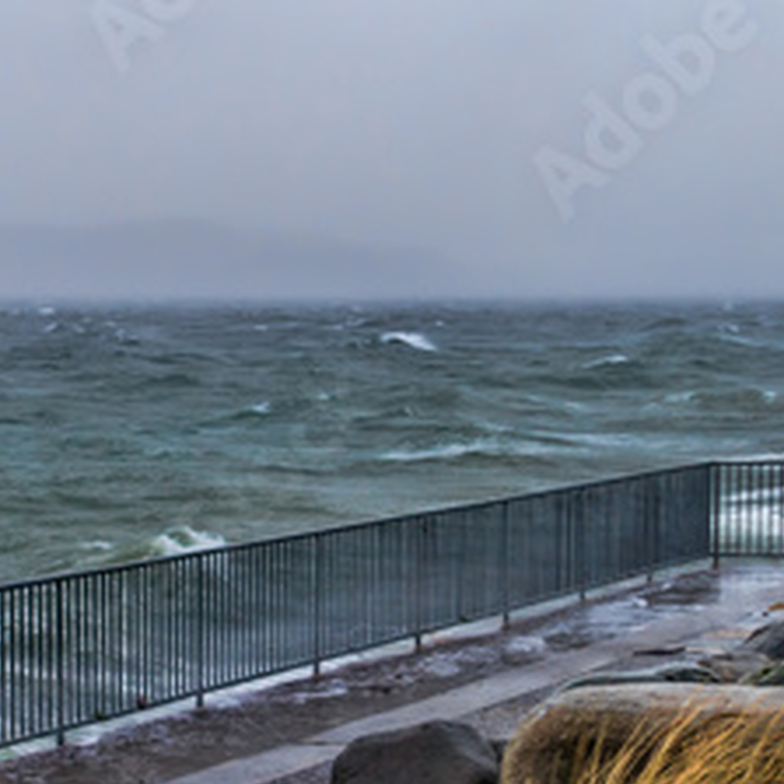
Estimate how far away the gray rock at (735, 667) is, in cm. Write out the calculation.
Opposite edges: (701, 664), (771, 662)
Actual span ≈ 36.6 cm
Apparent span = √((771 - 701)² + (664 - 662)²) = 70 px
Focal length ≈ 1780 px
Depth = focal length · actual span / apparent span = 1780 · 36.6 / 70 = 930.7 cm
